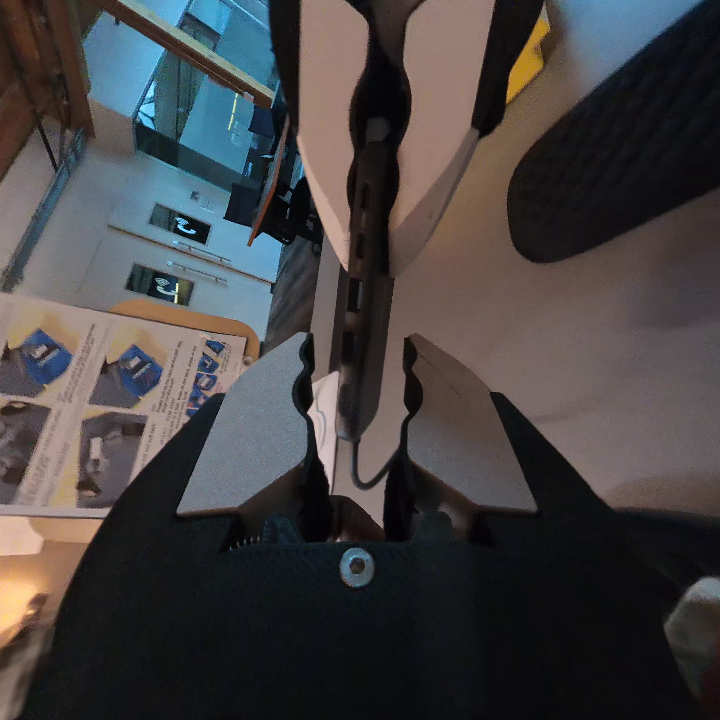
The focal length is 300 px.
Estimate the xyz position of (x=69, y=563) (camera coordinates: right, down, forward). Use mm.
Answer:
(-3897, 2738, 4058)

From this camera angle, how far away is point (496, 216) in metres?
0.31

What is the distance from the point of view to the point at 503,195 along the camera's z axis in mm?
312

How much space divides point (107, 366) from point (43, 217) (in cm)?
505.6

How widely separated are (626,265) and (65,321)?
2.141 ft

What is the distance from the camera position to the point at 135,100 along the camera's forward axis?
13.795ft

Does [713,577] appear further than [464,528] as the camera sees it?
Yes

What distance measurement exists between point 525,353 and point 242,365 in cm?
40.8

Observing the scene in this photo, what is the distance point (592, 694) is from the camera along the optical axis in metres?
0.04

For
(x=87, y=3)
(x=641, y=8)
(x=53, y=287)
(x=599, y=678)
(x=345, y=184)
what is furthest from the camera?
(x=87, y=3)

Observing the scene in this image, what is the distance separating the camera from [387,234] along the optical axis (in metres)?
0.12

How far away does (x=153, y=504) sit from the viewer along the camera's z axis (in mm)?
63

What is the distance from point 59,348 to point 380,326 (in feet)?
1.74

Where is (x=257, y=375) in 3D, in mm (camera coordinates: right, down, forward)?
(-34, 5, 100)

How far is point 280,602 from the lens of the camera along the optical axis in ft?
0.15

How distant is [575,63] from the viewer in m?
0.28

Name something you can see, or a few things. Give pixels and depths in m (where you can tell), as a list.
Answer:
- hub (366, 311): 0.117 m
- thin cable (365, 486)

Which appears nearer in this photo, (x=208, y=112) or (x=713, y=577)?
(x=713, y=577)
